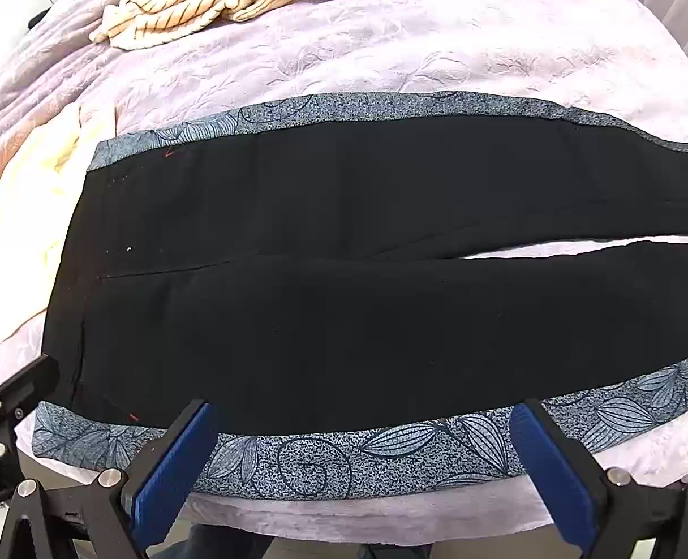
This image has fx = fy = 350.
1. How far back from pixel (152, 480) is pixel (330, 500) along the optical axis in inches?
5.8 inches
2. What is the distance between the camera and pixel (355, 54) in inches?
14.4 inches
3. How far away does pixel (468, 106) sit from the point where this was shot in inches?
12.4 inches
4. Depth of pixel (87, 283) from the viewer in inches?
11.6 inches
